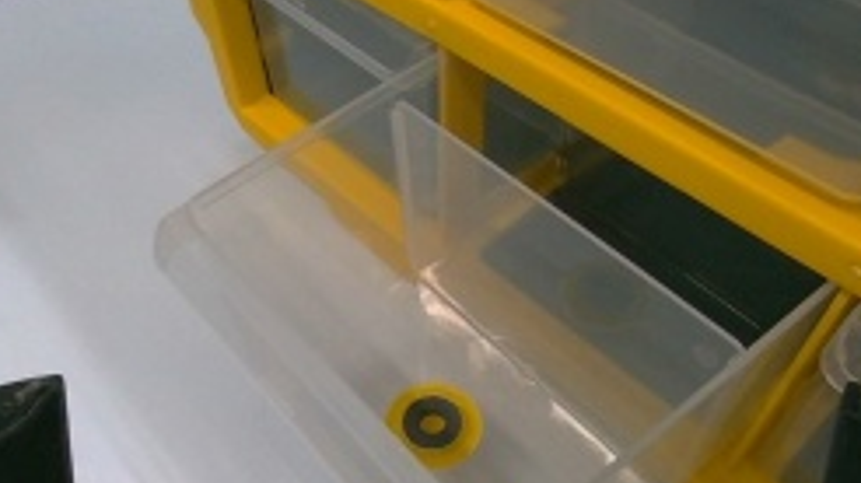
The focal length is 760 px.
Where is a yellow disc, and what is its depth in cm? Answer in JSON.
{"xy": [432, 418], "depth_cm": 23.5}
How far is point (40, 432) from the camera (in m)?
0.079
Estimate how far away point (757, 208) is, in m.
0.157
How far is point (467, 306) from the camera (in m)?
0.261
